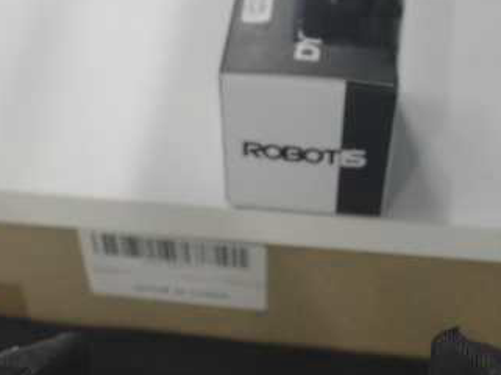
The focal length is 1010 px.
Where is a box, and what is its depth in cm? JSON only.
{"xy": [309, 67], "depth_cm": 26.8}
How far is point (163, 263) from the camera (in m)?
0.379
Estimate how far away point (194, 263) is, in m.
0.377
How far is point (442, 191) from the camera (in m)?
0.316
